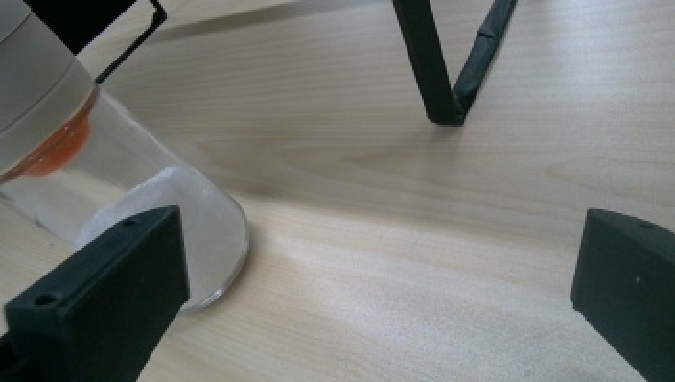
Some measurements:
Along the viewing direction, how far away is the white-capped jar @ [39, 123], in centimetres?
12.9 cm
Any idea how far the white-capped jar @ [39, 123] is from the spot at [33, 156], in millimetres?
11 mm
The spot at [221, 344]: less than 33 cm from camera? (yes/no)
Yes
